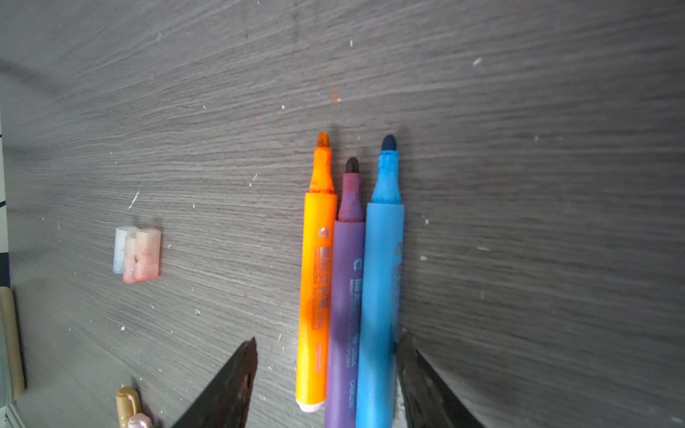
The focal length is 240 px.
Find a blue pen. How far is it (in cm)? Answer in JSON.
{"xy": [384, 210], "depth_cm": 9.2}
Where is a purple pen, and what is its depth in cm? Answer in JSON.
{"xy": [348, 232], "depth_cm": 10.0}
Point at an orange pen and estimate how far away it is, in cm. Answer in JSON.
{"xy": [319, 199], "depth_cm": 10.6}
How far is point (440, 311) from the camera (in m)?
0.10
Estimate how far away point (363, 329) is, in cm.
9.7
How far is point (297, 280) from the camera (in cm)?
13.0
